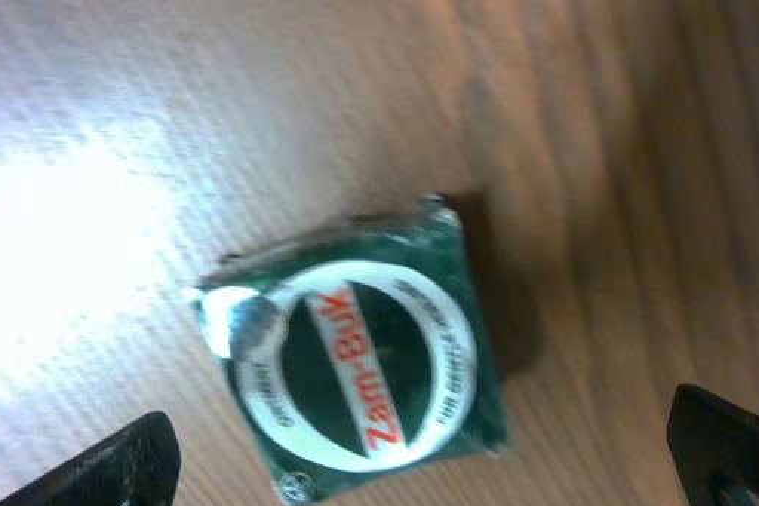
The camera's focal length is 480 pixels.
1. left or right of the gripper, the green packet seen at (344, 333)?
left
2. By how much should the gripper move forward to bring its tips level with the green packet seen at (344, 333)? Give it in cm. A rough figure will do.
approx. 2 centimetres
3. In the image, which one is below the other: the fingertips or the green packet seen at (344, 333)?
the fingertips
